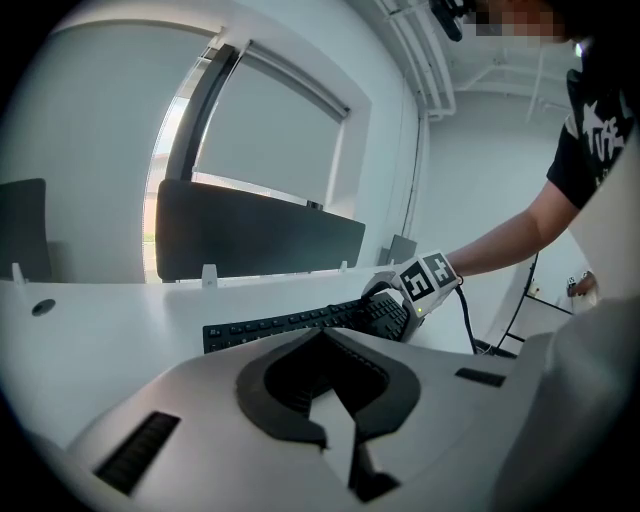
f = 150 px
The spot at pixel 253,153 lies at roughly 20.9 inches from the camera.
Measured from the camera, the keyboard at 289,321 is 9.4 inches away.
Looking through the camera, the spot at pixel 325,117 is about 27.2 inches away.
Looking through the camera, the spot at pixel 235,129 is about 17.6 inches away.
